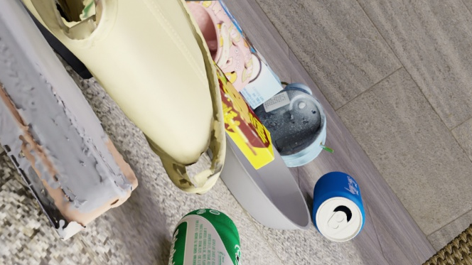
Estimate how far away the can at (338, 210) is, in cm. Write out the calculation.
Edge pixels: (338, 171), (338, 241)
True span ≈ 11.3 cm
Span in pixels = 241 - 171 = 70 px
Focal length ≈ 650 px
Depth = focal length × true span / span in pixels = 650 × 11.3 / 70 = 104.9 cm
